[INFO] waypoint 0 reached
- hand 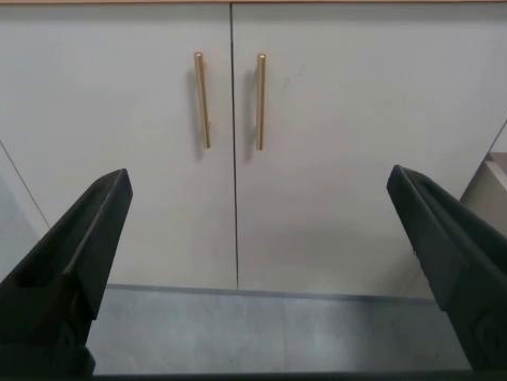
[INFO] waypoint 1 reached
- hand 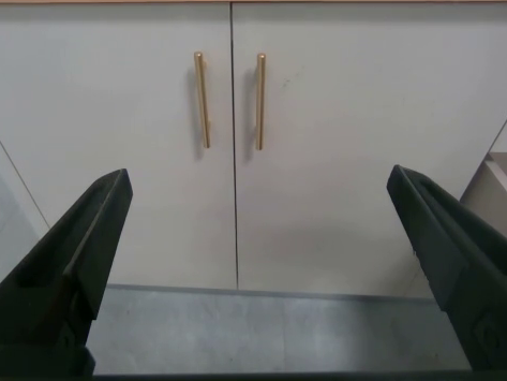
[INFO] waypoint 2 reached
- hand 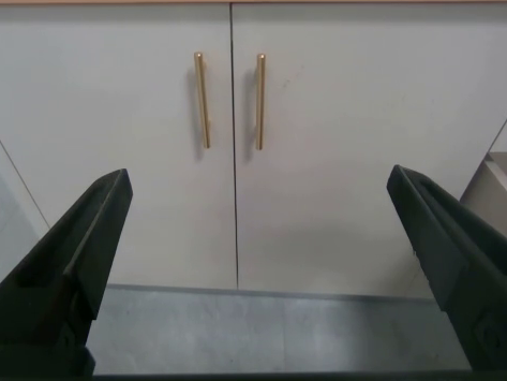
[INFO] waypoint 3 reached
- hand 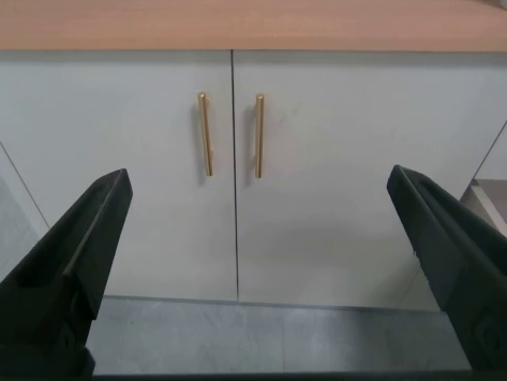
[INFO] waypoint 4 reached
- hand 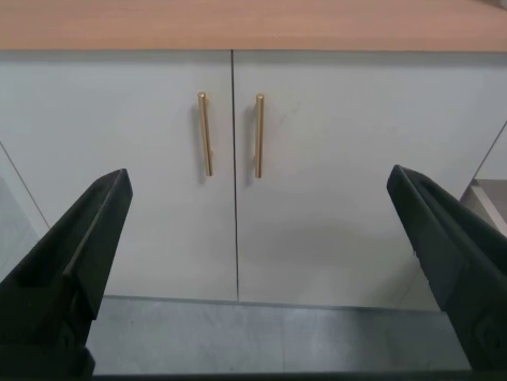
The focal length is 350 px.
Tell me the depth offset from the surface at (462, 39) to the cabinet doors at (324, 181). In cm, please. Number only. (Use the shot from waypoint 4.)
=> 16.3
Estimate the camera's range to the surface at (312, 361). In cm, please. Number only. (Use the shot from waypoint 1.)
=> 81.7
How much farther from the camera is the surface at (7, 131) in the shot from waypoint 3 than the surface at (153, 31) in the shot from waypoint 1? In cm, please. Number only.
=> 10.0
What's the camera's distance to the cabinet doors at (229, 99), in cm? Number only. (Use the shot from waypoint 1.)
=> 49.4
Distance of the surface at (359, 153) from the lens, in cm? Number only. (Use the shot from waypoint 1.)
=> 56.1
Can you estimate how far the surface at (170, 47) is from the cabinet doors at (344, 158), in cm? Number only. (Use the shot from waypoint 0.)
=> 31.2
